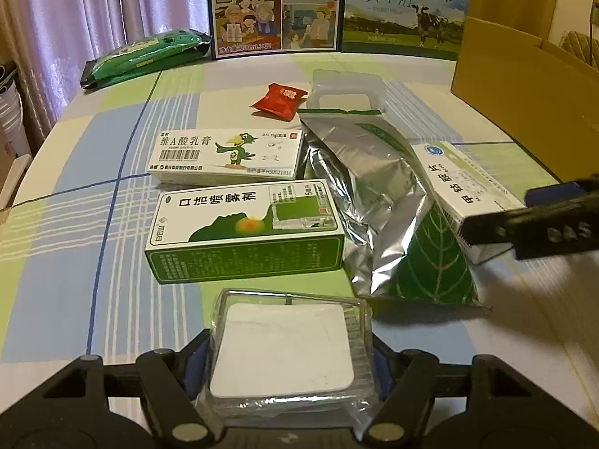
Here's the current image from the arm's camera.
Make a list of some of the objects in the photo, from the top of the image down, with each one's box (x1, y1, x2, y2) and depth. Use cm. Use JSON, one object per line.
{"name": "green wipes package", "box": [80, 30, 211, 90], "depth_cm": 43.5}
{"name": "small red packet", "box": [250, 83, 307, 121], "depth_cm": 33.6}
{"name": "silver green foil bag", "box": [299, 110, 478, 305], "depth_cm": 17.3}
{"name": "green white medicine box", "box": [147, 128, 302, 186], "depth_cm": 23.6}
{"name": "green white medicine box", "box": [145, 180, 344, 283], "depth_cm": 18.8}
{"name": "clear plastic tray", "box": [197, 290, 378, 427], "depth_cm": 12.9}

